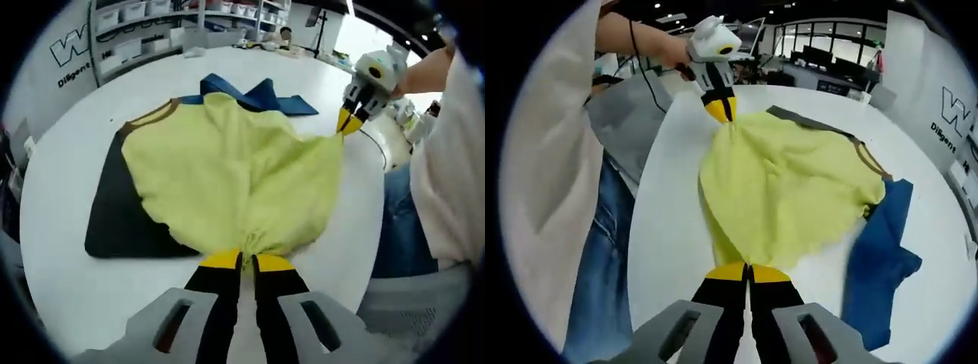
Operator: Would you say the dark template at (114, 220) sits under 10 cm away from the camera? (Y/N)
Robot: N
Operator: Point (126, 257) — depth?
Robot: about 13.0 cm
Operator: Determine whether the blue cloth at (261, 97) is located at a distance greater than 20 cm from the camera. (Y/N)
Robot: Y
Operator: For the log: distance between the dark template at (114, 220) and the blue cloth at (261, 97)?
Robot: about 35.9 cm
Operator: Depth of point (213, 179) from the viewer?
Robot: about 18.4 cm
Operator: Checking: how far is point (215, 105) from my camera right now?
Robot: about 27.3 cm
